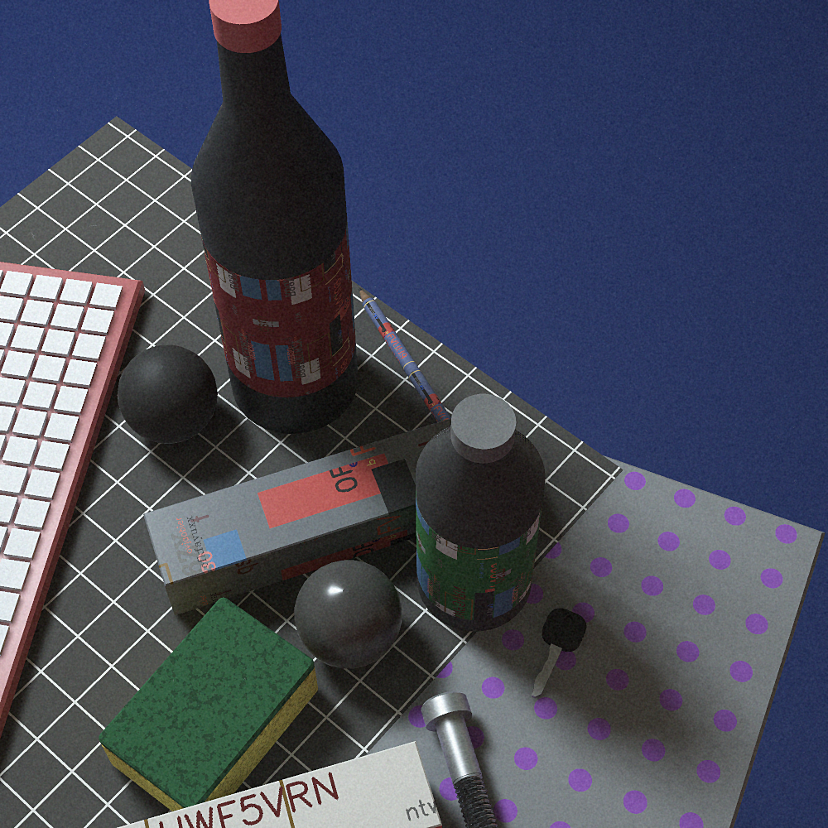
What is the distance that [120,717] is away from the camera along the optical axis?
768mm

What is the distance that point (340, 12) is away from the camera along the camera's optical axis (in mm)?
2031

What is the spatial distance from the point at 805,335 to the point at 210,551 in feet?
3.612

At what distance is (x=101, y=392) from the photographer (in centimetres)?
89.8

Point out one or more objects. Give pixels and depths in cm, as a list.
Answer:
- pen (404, 358): 91.6 cm
- box (289, 521): 82.4 cm

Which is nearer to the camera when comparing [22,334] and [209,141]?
[209,141]

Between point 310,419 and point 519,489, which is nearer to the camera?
point 519,489

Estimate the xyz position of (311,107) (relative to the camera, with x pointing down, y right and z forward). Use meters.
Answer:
(-0.389, -0.130, 1.942)

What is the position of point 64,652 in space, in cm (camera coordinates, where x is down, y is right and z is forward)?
(12.9, -18.9, 82.7)

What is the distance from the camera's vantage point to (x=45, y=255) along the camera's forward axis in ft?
3.180

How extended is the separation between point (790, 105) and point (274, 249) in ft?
4.405

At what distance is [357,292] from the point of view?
952 millimetres

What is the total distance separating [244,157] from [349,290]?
12.9 cm

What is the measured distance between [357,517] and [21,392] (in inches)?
8.73

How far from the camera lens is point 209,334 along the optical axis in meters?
0.936

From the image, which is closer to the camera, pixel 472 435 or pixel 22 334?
pixel 472 435

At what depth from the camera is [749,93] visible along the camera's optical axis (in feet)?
6.396

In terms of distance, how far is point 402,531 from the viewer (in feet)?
2.787
